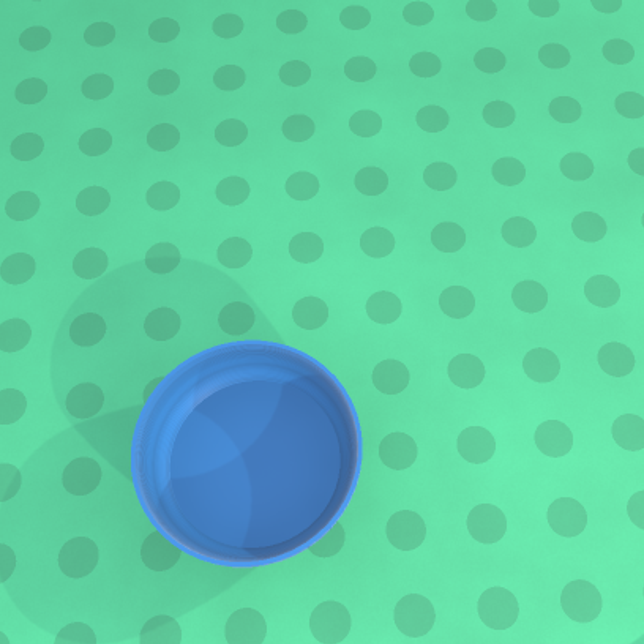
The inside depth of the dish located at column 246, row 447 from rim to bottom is 0.8 inches.
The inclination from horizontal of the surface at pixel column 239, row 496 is 0°.
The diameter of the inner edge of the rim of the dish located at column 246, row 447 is 2.8 inches.
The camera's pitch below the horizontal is 67°.
